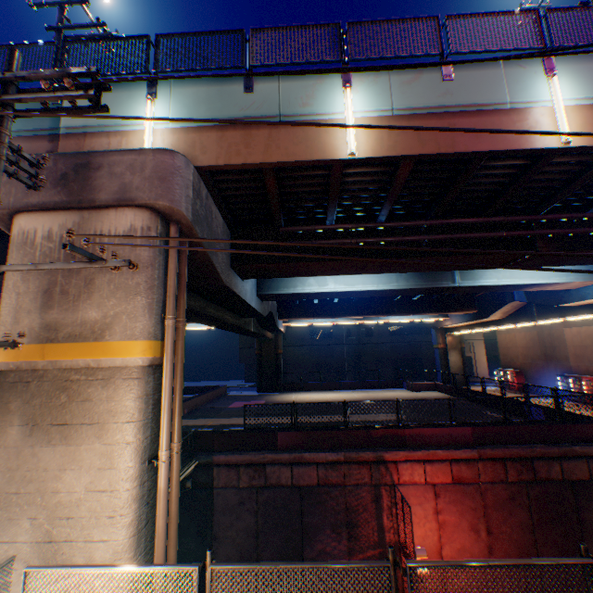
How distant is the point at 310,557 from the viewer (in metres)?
13.0

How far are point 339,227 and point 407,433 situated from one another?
404 inches

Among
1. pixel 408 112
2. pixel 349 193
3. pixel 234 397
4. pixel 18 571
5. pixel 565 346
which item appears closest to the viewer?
pixel 18 571

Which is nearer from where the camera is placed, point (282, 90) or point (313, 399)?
point (282, 90)

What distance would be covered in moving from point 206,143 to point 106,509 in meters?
8.00

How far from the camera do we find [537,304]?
19266 millimetres

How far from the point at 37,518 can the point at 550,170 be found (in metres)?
14.3

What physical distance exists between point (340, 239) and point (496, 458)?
1240cm

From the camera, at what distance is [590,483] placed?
517 inches

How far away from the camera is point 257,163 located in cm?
724

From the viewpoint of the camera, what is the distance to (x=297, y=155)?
23.8 ft

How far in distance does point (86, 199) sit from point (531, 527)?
66.1 feet

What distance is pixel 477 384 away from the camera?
35.4 meters

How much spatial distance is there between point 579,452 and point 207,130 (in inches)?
764

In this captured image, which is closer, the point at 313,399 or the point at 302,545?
the point at 302,545

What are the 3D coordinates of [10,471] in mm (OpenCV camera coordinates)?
(-5291, 3233, 5488)

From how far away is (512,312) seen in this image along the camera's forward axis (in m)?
23.7

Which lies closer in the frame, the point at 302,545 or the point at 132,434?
the point at 132,434

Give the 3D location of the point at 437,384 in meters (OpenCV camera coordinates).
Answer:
(14.86, 9.30, 31.17)

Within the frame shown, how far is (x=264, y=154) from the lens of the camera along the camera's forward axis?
7277mm

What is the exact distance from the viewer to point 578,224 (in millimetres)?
10211

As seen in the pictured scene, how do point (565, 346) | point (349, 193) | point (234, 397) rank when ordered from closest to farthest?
1. point (349, 193)
2. point (565, 346)
3. point (234, 397)

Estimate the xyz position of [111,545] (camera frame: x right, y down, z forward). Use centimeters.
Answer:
(-325, 437, 521)
